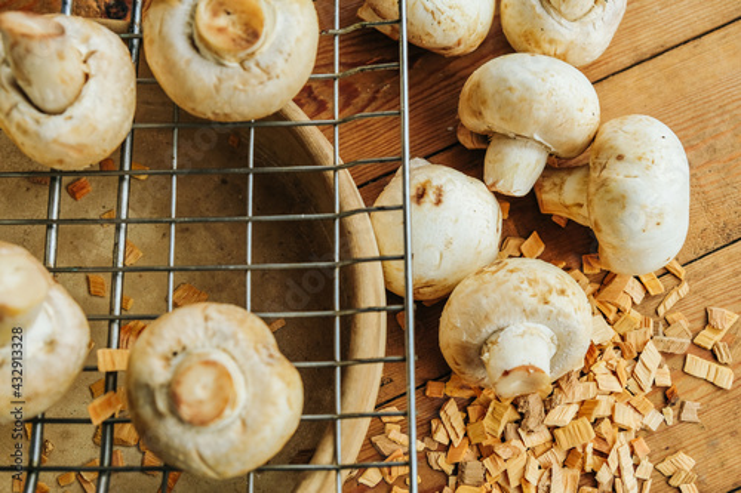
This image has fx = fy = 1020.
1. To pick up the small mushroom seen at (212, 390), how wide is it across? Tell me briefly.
Looks like 4.7 centimeters.
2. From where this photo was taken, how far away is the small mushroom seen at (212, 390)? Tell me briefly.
Somewhere near 25.8 centimeters.
